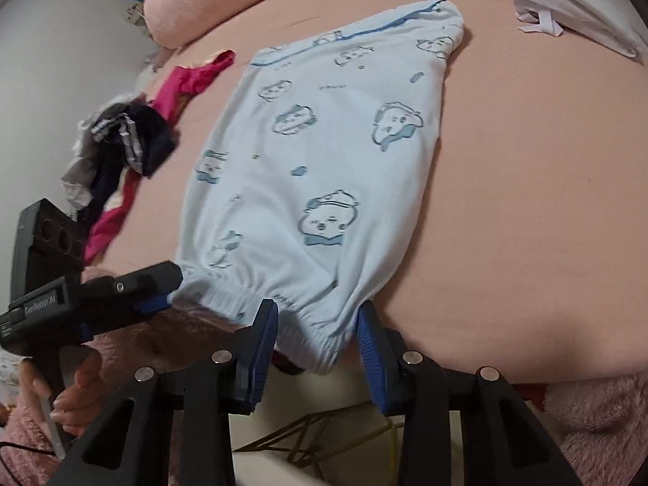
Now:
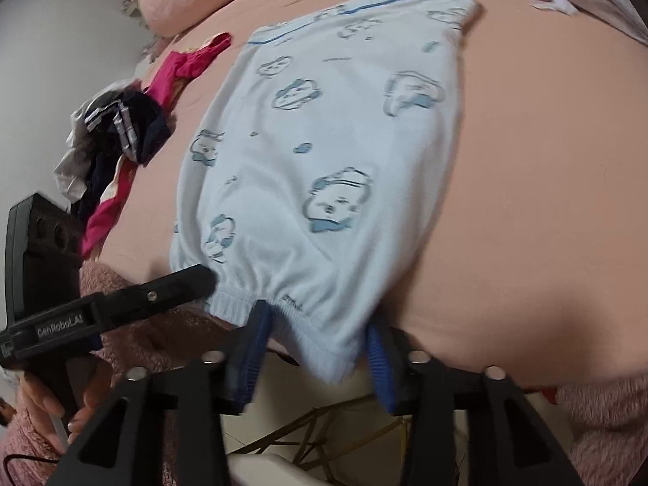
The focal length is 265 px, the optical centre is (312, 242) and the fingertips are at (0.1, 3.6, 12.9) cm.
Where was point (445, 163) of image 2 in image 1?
[424, 187]
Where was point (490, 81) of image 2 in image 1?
[469, 107]
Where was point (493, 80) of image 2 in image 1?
[472, 106]
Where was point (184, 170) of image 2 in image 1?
[190, 187]
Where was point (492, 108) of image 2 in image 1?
[469, 134]
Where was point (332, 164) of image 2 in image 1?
[324, 186]
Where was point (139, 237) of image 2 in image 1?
[142, 246]
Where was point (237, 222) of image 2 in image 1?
[244, 237]
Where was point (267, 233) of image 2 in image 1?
[266, 244]
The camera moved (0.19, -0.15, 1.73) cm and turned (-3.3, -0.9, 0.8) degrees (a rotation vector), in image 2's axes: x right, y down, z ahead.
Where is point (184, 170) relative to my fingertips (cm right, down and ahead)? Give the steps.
In image 1: (190, 187)
Lens distortion: too large to triangulate
Depth ≈ 19.3 cm
Right of the camera ≈ -10.5 cm
Down from the camera ≈ -5.8 cm
Offset = (right, down, depth) − fingertips = (-10.5, -5.8, 19.3) − (0.1, 3.6, 12.9) = (-10.6, -9.4, 6.4) cm
If I closed now, would that point be between the fingertips? no
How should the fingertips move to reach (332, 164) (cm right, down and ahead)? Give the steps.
In image 1: (324, 186)
Lens distortion: small
Corrected for the turn = (324, 186) rotated by (3.3, 0.9, -0.8) degrees = (327, 170)
Disparity in y = 170 − 164 = 6 px, too small to triangulate
Depth ≈ 13.3 cm
Right of the camera = (x − centre x) × depth / focal length = (332 − 312) × 13.3 / 265 = 1.0 cm
Down from the camera = (y − centre y) × depth / focal length = (164 − 242) × 13.3 / 265 = -3.9 cm
Offset = (right, down, depth) − fingertips = (1.0, -3.9, 13.3) − (0.1, 3.6, 12.9) = (0.9, -7.5, 0.4) cm
If I closed now, would that point be between the fingertips? no
